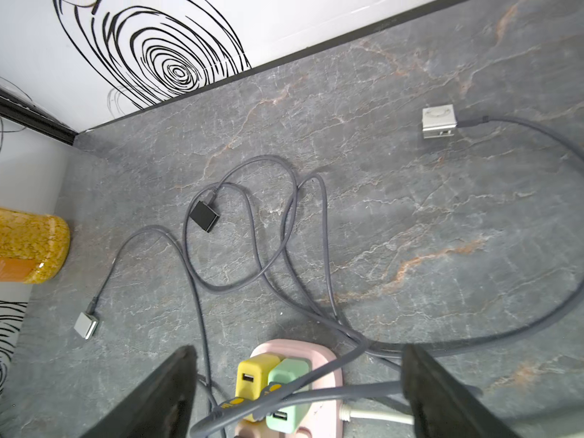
so is the pink charger left of the tool tip or what No.
From the wrist camera's point of view, how high or low is the pink charger relative to the gripper's aim? 164 mm down.
Q: how far are the fingertips from the black connector seen at [203, 215]? ~308 mm.
